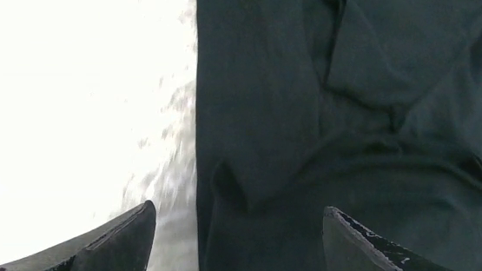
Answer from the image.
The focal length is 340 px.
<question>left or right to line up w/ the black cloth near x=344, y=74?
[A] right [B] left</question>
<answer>A</answer>
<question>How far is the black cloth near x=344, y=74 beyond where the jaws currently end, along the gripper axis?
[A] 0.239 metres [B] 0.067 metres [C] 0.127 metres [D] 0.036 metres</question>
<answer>C</answer>
